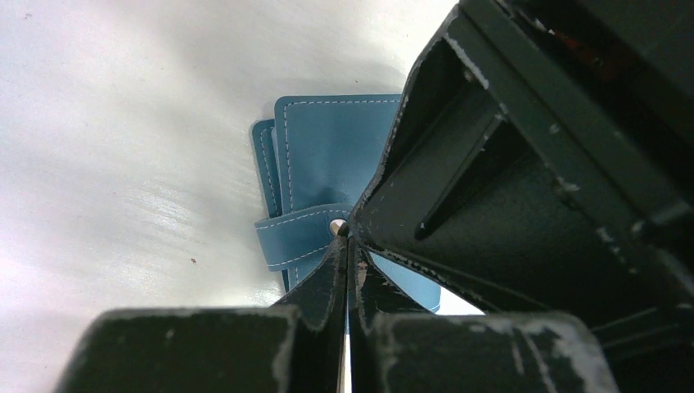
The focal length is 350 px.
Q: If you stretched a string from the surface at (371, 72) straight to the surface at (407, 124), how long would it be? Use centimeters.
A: distance from the surface at (371, 72) to the surface at (407, 124) is roughly 7.7 cm
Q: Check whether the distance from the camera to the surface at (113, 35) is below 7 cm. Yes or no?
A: No.
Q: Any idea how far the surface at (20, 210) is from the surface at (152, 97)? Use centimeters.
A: The segment joining the surface at (20, 210) and the surface at (152, 97) has a length of 6.0 cm.
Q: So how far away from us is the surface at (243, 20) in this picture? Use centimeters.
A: The surface at (243, 20) has a depth from the camera of 13.5 cm.
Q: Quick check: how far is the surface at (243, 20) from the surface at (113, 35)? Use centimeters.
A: The straight-line distance between the surface at (243, 20) and the surface at (113, 35) is 4.5 cm.
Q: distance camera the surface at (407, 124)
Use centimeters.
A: The distance from the camera to the surface at (407, 124) is 8.9 cm.
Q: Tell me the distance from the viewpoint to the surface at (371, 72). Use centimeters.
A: In camera coordinates, the surface at (371, 72) has a depth of 15.5 cm.
